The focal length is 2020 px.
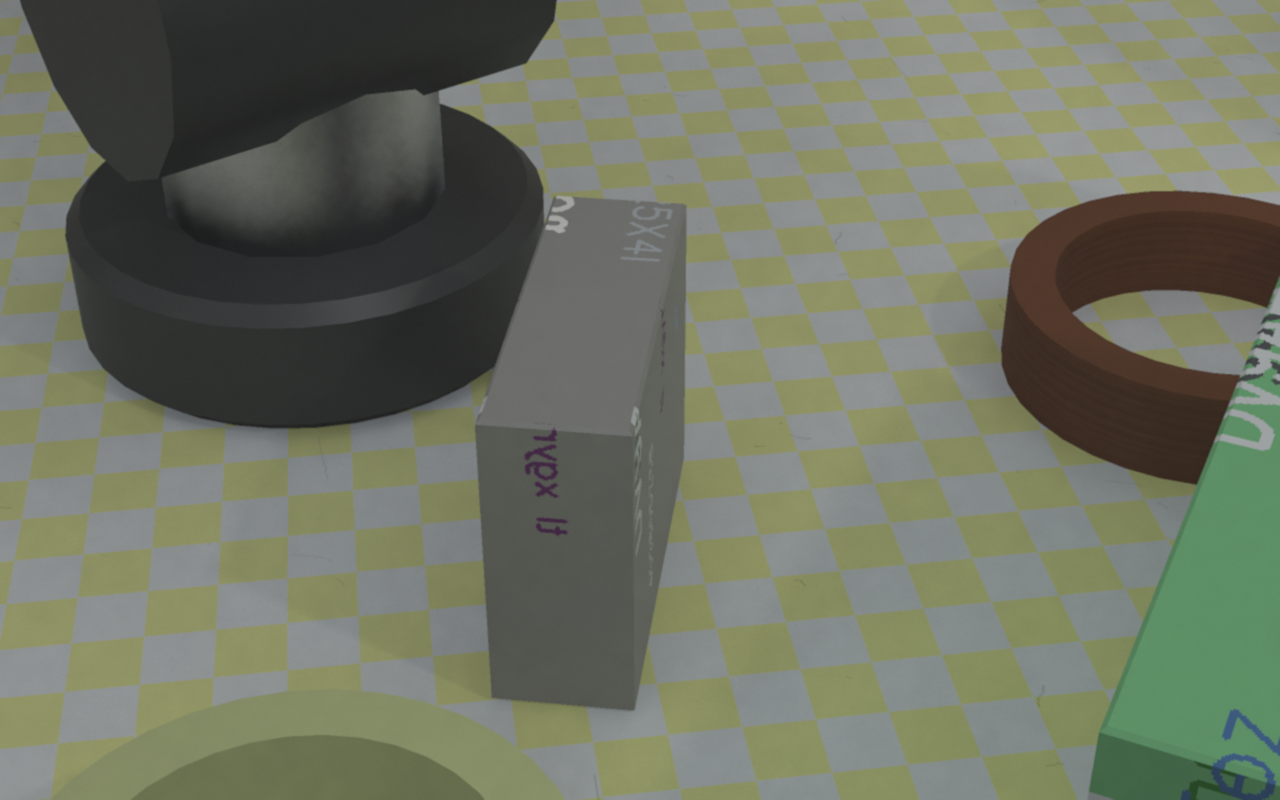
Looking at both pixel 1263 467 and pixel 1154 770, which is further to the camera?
pixel 1263 467

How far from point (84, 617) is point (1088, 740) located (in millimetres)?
209

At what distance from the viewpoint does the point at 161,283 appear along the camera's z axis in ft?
1.548

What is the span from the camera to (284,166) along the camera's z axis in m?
0.468

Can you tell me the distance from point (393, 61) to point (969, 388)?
0.527 feet

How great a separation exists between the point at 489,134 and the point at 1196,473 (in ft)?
0.661

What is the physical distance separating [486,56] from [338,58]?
4.6cm

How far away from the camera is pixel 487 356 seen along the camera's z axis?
1.623ft

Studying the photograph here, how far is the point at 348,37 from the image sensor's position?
444mm

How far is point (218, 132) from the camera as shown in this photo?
0.442m

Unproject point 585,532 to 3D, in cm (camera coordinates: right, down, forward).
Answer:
(-1.0, 2.5, 37.8)

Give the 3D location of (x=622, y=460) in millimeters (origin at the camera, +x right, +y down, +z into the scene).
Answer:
(-3, 11, 367)

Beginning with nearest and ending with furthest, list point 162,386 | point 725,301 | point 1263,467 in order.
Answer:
point 1263,467
point 162,386
point 725,301

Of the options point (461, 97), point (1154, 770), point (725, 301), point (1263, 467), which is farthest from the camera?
point (461, 97)

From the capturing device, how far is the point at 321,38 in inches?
17.29

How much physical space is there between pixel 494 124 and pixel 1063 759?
11.78 inches

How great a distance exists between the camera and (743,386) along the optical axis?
0.498 metres

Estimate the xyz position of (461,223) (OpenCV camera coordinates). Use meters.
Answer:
(-0.044, -0.043, 0.495)

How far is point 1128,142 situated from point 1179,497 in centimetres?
17.6

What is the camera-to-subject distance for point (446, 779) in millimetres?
359

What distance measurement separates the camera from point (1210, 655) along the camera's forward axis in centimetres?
27.2

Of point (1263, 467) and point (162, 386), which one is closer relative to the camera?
point (1263, 467)

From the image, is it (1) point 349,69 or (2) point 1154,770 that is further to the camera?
(1) point 349,69
